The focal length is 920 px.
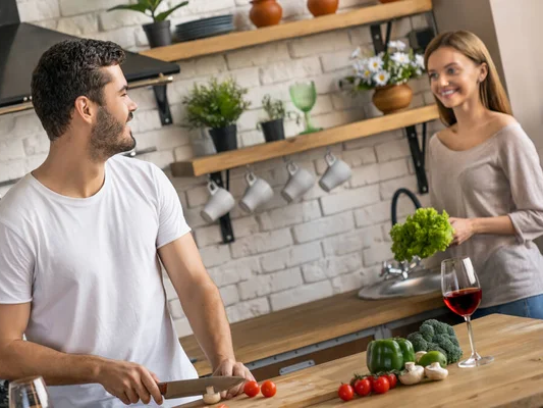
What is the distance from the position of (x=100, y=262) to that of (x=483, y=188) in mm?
1525

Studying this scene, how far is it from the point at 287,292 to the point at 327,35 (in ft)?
3.92

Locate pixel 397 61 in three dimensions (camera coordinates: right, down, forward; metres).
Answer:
(0.55, -0.62, 4.03)

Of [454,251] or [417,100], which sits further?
[417,100]

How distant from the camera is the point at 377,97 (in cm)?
411

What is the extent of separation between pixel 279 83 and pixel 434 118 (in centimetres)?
72

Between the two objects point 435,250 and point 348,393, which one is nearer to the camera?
point 348,393

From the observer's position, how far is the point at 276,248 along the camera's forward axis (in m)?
4.20

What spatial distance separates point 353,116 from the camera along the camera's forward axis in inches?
169

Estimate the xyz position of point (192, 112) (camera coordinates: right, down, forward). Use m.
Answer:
(-0.34, -0.39, 3.91)

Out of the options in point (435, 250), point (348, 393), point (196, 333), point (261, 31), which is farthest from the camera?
point (261, 31)

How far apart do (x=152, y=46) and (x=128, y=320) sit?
178 centimetres

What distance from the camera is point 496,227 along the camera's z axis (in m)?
3.23

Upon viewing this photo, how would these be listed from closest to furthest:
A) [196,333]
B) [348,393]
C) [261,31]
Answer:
[348,393] → [196,333] → [261,31]

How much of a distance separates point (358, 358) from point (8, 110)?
1574mm

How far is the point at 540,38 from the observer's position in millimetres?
4087

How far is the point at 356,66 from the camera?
13.3ft

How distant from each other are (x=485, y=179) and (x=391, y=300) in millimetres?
715

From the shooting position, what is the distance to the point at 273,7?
13.1 ft

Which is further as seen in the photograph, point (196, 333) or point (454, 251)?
point (454, 251)

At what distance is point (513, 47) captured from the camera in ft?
13.2

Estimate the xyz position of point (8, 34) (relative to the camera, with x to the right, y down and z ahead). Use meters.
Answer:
(-1.03, -0.67, 3.64)

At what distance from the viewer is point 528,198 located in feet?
10.5
